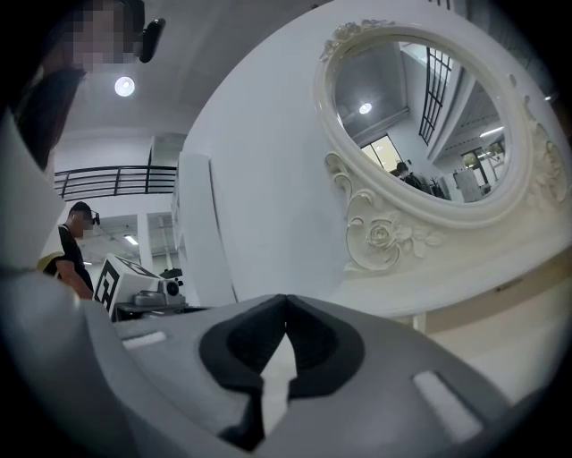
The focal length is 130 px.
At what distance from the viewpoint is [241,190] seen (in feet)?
2.240

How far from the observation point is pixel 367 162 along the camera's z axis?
249 millimetres

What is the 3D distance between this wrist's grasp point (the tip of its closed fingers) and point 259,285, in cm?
60.5

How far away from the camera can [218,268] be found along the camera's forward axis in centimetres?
84.1

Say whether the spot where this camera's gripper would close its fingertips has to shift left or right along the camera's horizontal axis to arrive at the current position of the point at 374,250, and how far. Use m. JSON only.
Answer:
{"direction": "right", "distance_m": 0.206}

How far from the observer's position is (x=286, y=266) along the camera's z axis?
51.4cm

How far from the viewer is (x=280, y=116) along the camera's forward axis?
46.7 cm

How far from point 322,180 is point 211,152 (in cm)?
109.3

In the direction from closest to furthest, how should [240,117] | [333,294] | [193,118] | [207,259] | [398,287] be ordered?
[398,287], [333,294], [240,117], [207,259], [193,118]

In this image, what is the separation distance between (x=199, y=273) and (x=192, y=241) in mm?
207

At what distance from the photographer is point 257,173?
0.585 meters

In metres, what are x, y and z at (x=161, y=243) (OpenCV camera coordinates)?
(-3.970, 0.487, 3.335)

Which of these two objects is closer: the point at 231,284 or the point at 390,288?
the point at 390,288

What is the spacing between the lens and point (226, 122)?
0.790m

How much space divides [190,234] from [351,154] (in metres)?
0.951

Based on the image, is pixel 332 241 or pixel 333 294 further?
pixel 332 241

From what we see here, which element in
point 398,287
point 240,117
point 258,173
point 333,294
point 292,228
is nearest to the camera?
point 398,287

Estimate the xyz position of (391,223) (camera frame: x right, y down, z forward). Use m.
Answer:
(0.218, -0.011, 0.239)

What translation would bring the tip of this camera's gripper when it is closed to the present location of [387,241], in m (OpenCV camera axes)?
(0.211, -0.025, 0.130)

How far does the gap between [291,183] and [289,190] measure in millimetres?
27

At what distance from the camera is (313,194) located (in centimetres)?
41.2

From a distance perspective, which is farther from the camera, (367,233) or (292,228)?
(292,228)

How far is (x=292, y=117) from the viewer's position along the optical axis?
428mm

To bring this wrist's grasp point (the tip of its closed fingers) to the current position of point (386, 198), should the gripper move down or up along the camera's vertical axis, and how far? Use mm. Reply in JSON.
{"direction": "up", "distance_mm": 116}

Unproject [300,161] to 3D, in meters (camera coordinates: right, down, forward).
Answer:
(0.047, -0.227, 0.429)

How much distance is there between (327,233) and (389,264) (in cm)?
18.8

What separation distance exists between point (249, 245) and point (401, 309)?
63.8cm
